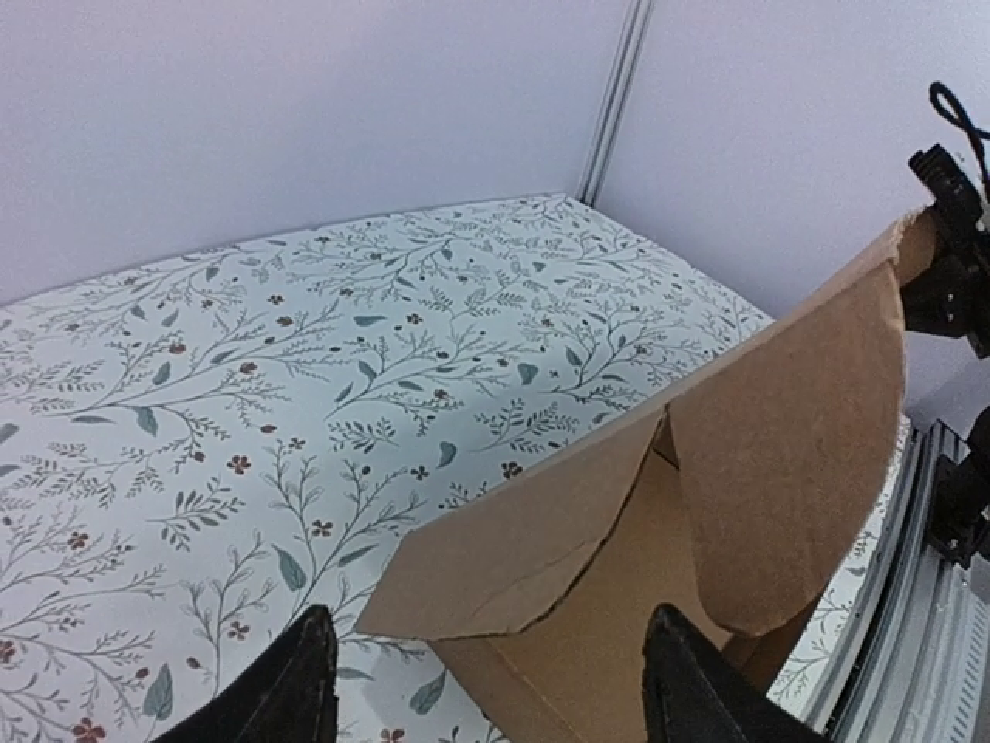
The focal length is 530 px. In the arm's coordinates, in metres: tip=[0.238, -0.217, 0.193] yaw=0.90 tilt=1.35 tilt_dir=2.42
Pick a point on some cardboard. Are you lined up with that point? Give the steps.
Cardboard: pixel (528, 653)
Spot straight below the gripper: below the picture
Offset right in the picture ≈ 0.064 m
Offset up in the picture ≈ 0.070 m
Picture right, in the arm's axes = (cos(yaw), sin(yaw)) = (cos(0.90), sin(0.90)) = (0.622, 0.783)
Picture up, in the arm's axes = (-sin(yaw), cos(yaw)) = (-0.783, 0.622)
Move = offset right × picture right + offset up × picture up = 0.064 × (0.622, 0.783) + 0.070 × (-0.783, 0.622) = (-0.015, 0.094) m
Goal = tip + move = (0.238, -0.217) + (-0.015, 0.094) = (0.223, -0.123) m
Distance to move = √((-0.015)² + 0.094²) = 0.095 m
Lined up (within 0.02 m)? 0.095 ≥ 0.02, so no
